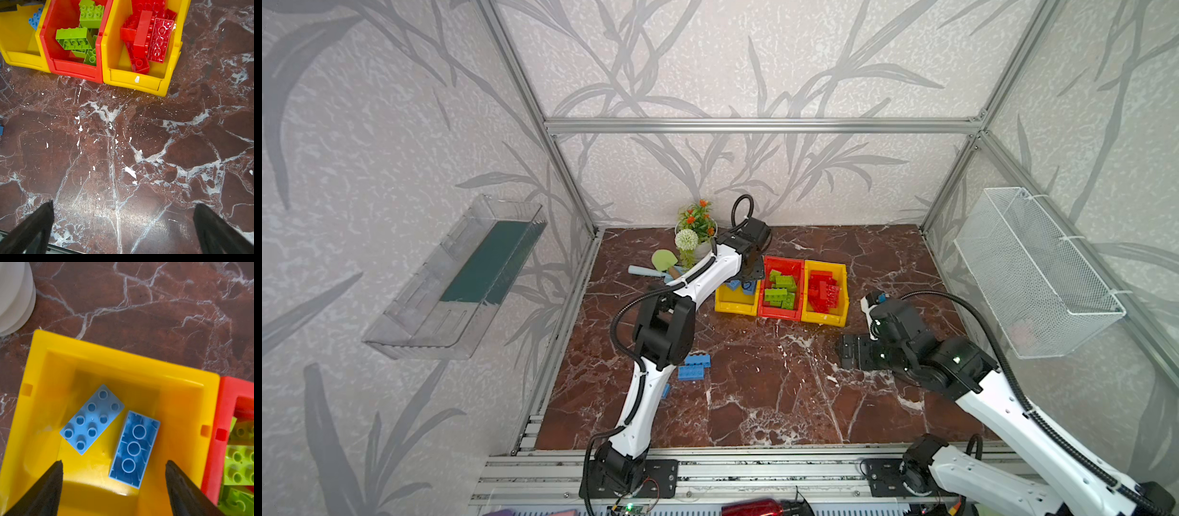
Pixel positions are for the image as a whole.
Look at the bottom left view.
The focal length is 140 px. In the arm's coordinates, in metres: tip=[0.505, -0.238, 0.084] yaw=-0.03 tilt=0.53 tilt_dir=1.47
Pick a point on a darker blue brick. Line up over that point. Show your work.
Darker blue brick: at (134, 448)
Going straight down, the gripper lands at: (109, 439)
Error right in the picture ≈ 0.024 m
Error up in the picture ≈ -0.002 m
Picture right, in the arm's axes = (cos(yaw), sin(yaw)) = (cos(-0.03), sin(-0.03)) = (1.000, -0.030)
Picture up, in the arm's axes = (-sin(yaw), cos(yaw)) = (0.030, 1.000)
Move = error right × picture right + error up × picture up = 0.024 × (1.000, -0.030) + (-0.002) × (0.030, 1.000) = (0.024, -0.003) m
New position = tip + move = (0.505, -0.238) + (0.024, -0.003) = (0.529, -0.241) m
Distance to move = √(0.024² + (-0.003)²) = 0.024 m
Lined up before moving (within 0.02 m)? 0.024 ≥ 0.02, so no
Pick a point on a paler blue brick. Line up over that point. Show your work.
Paler blue brick: at (91, 419)
Going straight down, the gripper lands at: (109, 439)
Error right in the picture ≈ -0.018 m
Error up in the picture ≈ 0.025 m
Picture right, in the arm's axes = (cos(yaw), sin(yaw)) = (cos(-0.03), sin(-0.03)) = (1.000, -0.030)
Picture up, in the arm's axes = (-sin(yaw), cos(yaw)) = (0.030, 1.000)
Move = error right × picture right + error up × picture up = -0.018 × (1.000, -0.030) + 0.025 × (0.030, 1.000) = (-0.017, 0.026) m
New position = tip + move = (0.505, -0.238) + (-0.017, 0.026) = (0.488, -0.212) m
Distance to move = √((-0.017)² + 0.026²) = 0.031 m
Lined up before moving (within 0.02 m)? 0.031 ≥ 0.02, so no
